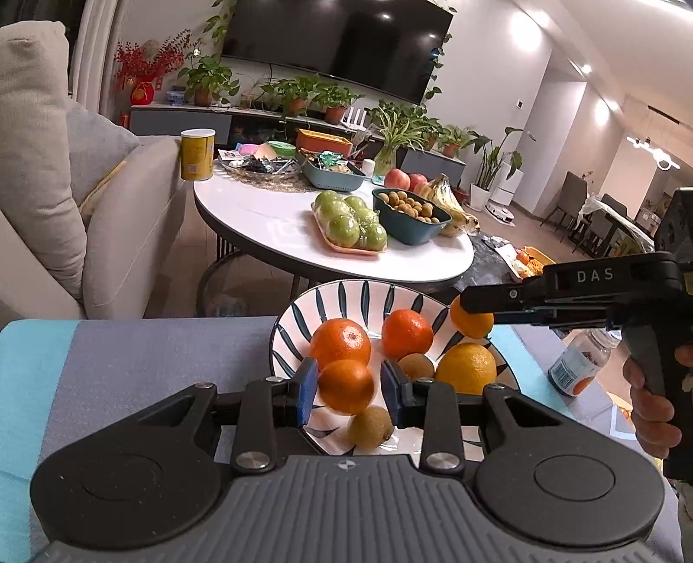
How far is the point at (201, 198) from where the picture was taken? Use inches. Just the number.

24.9

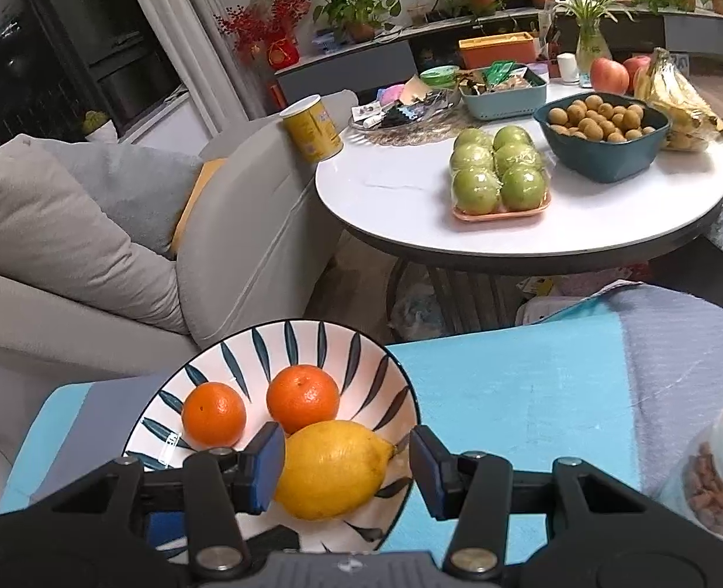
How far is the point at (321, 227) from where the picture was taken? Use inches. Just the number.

38.6

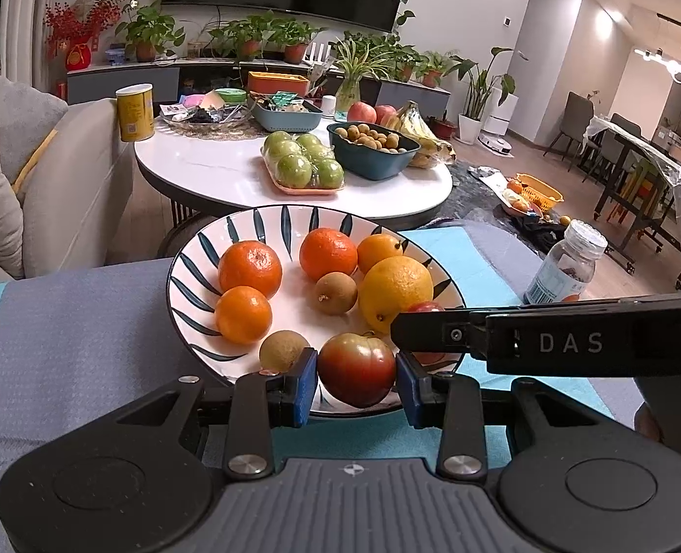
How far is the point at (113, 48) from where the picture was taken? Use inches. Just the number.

60.1

